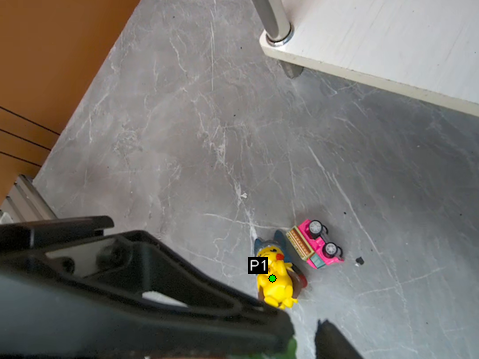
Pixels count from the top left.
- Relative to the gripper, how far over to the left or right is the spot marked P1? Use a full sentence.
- The TCP must translate sideways to align with the spot marked P1, by 5.3 centimeters to the right.
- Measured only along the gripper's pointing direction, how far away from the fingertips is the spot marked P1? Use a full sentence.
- The remaining forward travel before the fingers are even with the spot marked P1 is 14.0 centimeters.
